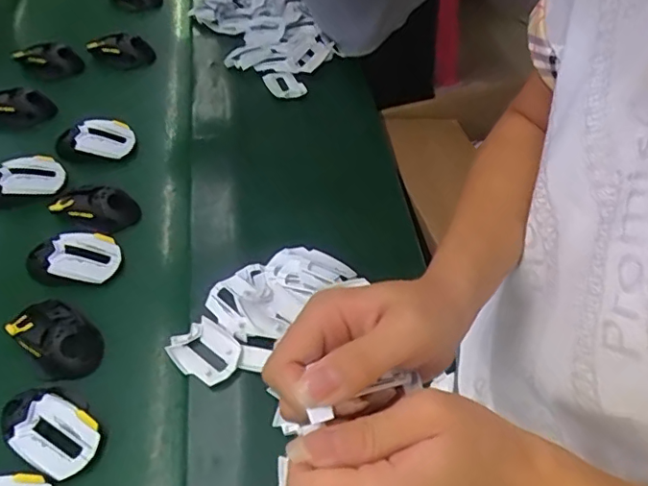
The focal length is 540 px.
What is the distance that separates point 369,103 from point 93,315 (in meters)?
0.54

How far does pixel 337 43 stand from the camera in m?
0.94

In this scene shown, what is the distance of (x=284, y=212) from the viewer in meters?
0.78

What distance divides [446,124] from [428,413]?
80.1 cm

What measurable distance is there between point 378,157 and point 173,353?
0.49m

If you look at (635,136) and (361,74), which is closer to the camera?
(635,136)

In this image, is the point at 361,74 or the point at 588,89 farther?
the point at 361,74

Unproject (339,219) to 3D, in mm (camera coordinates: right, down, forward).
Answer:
(25, -37, 862)

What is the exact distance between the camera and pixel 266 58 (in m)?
0.95

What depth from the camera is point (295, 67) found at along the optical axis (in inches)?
36.86

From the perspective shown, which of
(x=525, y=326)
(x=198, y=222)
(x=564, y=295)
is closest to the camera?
(x=564, y=295)

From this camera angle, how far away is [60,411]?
563mm

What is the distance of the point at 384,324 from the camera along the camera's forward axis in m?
0.26

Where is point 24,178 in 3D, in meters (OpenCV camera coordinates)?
(-0.411, -0.089, 0.770)

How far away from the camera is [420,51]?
98.3cm

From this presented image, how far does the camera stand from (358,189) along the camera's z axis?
885 millimetres

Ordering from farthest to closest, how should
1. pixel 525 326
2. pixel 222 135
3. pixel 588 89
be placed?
pixel 222 135 > pixel 525 326 > pixel 588 89

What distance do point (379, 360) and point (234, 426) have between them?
1.201ft

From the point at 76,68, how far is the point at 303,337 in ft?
2.92

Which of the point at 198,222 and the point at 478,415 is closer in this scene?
the point at 478,415

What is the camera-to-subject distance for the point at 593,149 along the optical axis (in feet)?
0.93

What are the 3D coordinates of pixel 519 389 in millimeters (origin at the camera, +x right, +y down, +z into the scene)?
(136, 101, 369)

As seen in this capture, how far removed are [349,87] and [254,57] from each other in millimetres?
187
